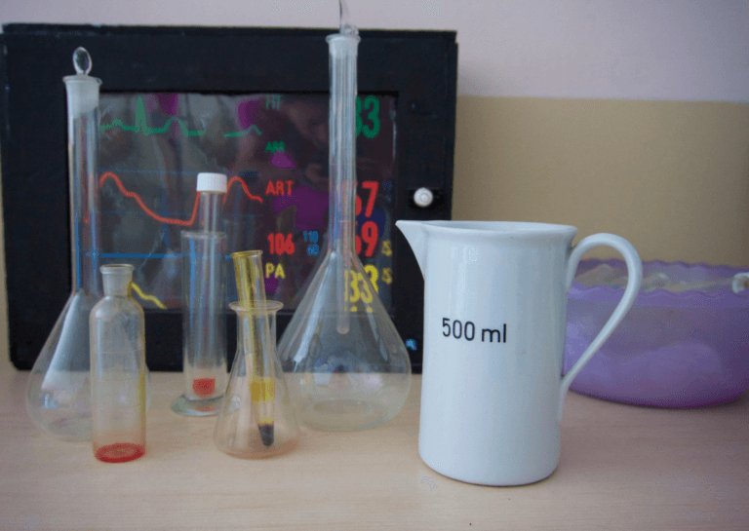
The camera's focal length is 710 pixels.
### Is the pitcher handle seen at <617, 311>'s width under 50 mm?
yes

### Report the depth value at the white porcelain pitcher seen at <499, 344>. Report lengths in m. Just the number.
0.369

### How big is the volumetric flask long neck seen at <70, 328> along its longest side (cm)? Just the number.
24.5

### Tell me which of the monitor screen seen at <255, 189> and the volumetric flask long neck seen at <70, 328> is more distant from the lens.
monitor screen

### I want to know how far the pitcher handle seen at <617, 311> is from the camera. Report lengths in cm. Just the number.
37.1

